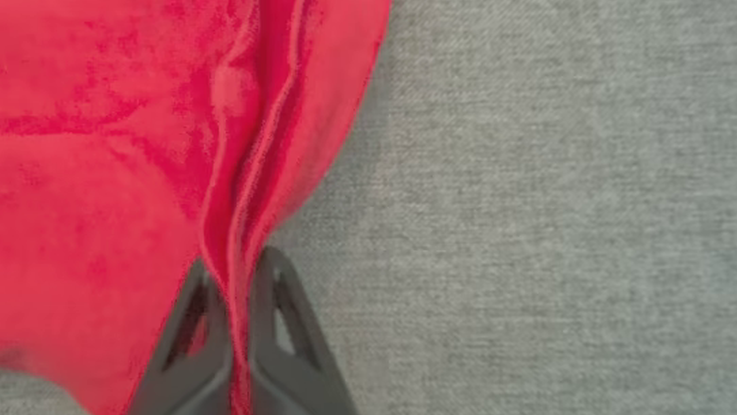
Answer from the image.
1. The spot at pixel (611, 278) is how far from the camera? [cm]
14.4 cm
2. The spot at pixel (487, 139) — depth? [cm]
14.7 cm
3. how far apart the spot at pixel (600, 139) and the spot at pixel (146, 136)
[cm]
9.1 cm
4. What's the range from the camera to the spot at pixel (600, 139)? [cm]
14.9 cm
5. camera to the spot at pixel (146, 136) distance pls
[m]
0.122 m
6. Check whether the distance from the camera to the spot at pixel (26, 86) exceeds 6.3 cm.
yes
